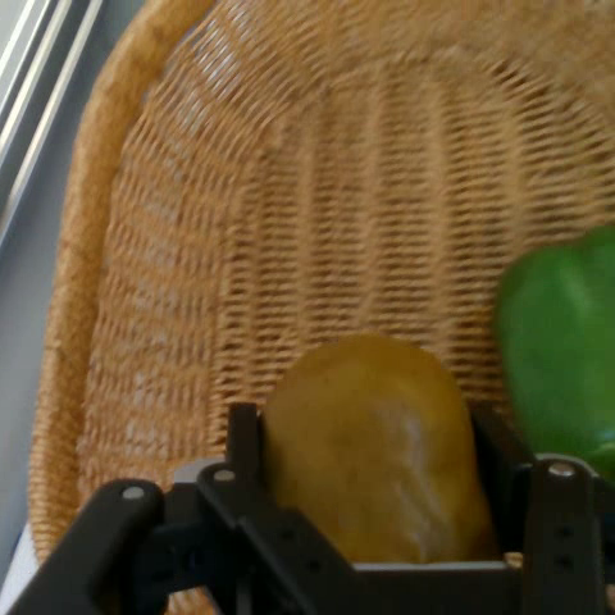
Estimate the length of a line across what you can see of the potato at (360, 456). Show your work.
Physical size ≈ 4.2 cm
Edges: (268, 472), (473, 438)
Size in the image = √((473 − 268)² + (472 − 438)²) = 208 px
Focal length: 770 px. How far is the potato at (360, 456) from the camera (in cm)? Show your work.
Distance from the camera = focal length × physical size ÷ size in the image = 770 × 4.2 ÷ 208 = 15.5 cm
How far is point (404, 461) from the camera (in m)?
0.148
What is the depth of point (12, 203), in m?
0.504
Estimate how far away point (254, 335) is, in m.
0.345
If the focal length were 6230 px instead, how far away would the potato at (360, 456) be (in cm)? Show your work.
Distance from the camera = focal length × physical size ÷ size in the image = 6230 × 4.2 ÷ 208 = 125.8 cm
